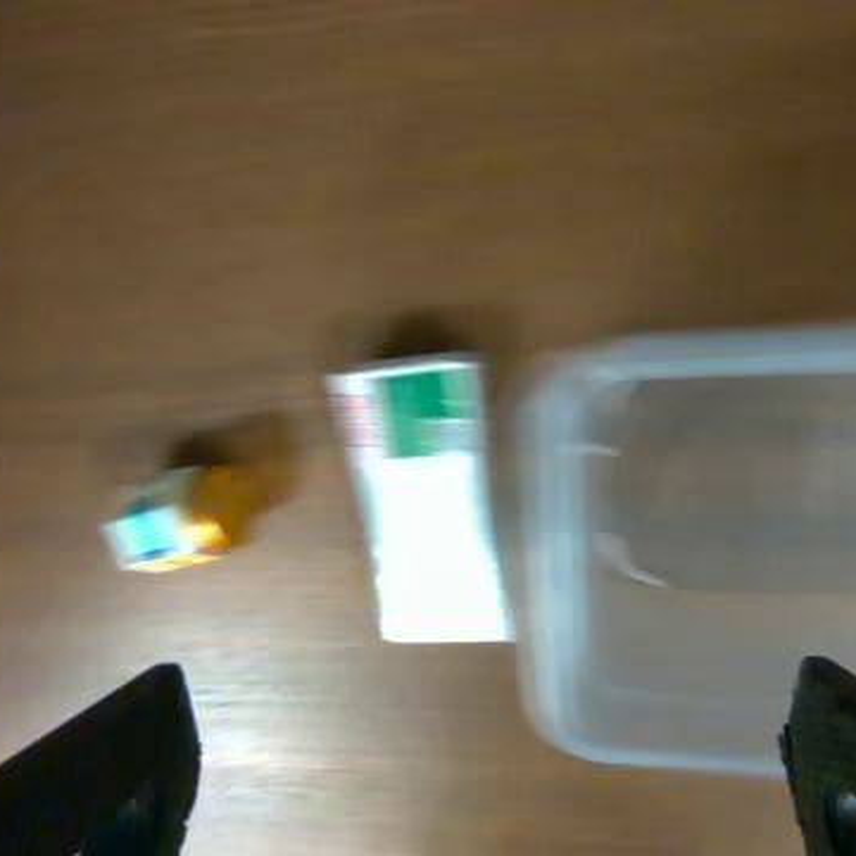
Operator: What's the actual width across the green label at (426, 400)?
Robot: 4 cm
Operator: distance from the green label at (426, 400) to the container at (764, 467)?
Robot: 14 cm
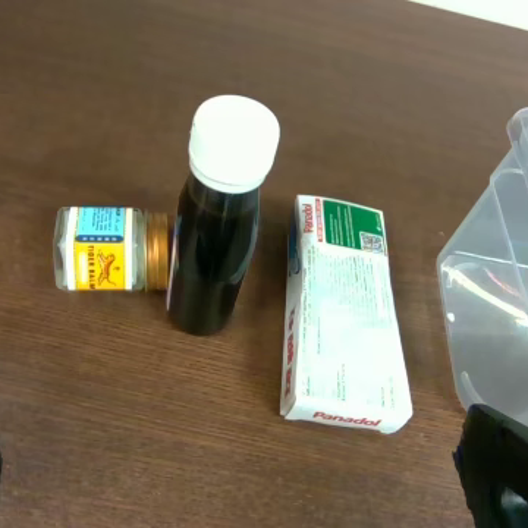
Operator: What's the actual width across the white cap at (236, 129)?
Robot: 3 cm
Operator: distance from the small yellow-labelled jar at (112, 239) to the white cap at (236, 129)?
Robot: 8 cm
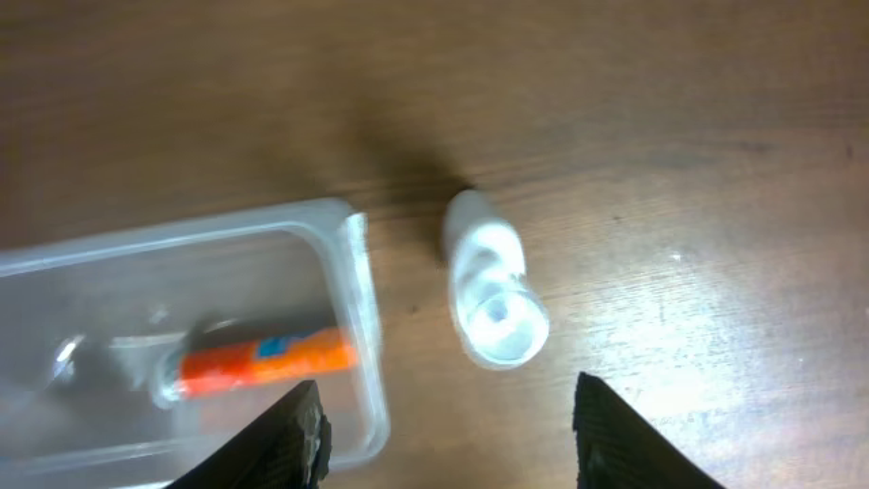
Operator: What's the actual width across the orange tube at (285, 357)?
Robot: 3 cm
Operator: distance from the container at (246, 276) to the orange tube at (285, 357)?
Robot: 6 cm
